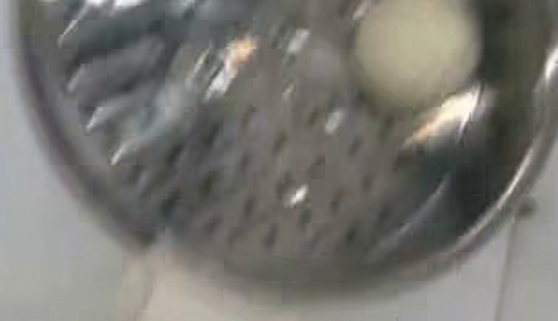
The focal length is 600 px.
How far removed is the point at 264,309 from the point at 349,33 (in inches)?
7.18

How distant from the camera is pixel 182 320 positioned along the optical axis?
0.896 ft

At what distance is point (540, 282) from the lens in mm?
557

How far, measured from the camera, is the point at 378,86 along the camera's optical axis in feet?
1.20

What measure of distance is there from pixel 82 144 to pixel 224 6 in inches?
4.55

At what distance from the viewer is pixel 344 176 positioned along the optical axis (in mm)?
370

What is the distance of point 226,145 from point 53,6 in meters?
0.12

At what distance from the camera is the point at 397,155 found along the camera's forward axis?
384mm

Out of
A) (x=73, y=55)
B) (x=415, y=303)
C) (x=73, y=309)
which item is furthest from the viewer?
(x=415, y=303)

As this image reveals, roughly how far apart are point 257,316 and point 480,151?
0.532ft

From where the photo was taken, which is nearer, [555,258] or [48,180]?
[48,180]

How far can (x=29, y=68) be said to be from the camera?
0.29 metres

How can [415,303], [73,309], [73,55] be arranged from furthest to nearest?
1. [415,303]
2. [73,309]
3. [73,55]

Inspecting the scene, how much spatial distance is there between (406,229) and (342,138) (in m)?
0.07

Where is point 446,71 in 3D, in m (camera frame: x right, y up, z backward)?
(0.093, 0.049, -0.353)

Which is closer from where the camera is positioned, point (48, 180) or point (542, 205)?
point (48, 180)

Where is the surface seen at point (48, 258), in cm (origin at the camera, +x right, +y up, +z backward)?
(-17.5, -7.4, -43.7)

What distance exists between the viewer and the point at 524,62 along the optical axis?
0.35 meters

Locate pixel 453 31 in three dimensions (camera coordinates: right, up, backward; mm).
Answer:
(95, 70, -348)

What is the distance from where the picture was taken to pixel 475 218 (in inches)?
12.58

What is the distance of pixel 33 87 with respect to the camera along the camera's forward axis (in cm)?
29.2

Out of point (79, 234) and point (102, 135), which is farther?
point (79, 234)

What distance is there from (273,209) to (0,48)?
0.26 meters
